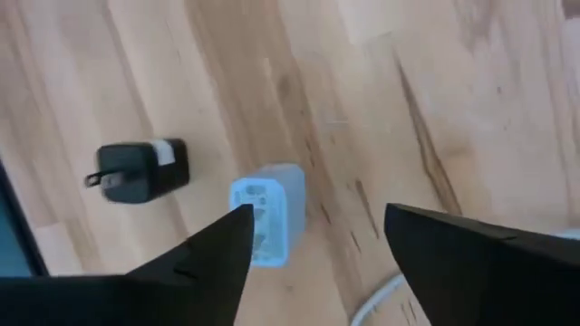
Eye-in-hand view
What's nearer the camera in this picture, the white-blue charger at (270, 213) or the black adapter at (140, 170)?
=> Looks like the white-blue charger.
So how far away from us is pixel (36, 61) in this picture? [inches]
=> Its depth is about 7.8 in.
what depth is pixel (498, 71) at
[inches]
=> It's about 5.3 in away.
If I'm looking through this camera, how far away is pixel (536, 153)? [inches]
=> 5.4 in, roughly.
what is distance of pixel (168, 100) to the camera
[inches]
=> The camera is 7.0 in from pixel (168, 100).
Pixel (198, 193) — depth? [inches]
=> Somewhere near 7.2 in.
